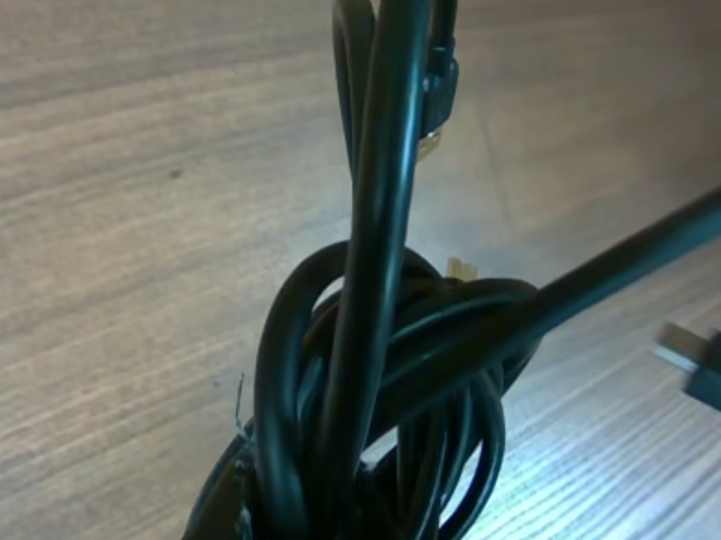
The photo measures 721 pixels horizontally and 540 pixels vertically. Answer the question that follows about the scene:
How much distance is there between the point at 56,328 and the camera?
268 millimetres

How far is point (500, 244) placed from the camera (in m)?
0.418

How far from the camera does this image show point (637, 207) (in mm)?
498

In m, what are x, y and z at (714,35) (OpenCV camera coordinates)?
(0.320, -0.213, 0.582)

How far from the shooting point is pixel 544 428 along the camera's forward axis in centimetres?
42.3

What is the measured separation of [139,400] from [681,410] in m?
0.425

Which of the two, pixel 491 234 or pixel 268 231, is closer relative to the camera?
pixel 268 231

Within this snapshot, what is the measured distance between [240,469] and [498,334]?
5.1cm

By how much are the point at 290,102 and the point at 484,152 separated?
0.145 metres

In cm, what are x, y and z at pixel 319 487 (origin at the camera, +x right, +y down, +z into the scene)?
(-0.6, 3.0, 8.3)

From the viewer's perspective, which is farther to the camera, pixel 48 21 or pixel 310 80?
pixel 310 80

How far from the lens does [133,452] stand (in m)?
0.280

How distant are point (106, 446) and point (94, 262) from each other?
8.9cm

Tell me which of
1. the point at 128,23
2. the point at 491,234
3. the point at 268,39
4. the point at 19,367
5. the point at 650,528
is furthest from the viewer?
the point at 650,528

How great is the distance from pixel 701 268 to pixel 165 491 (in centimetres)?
46.9

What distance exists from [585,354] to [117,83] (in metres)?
0.361

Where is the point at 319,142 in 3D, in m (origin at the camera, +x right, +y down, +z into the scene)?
(-0.025, -0.075, 0.353)

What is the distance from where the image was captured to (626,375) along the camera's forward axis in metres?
0.472

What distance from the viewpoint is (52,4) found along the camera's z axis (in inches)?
11.10

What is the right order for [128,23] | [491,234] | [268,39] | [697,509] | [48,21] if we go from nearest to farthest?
1. [48,21]
2. [128,23]
3. [268,39]
4. [491,234]
5. [697,509]

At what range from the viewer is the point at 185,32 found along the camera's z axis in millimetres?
317

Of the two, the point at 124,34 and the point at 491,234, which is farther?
the point at 491,234

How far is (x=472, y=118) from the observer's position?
418 millimetres
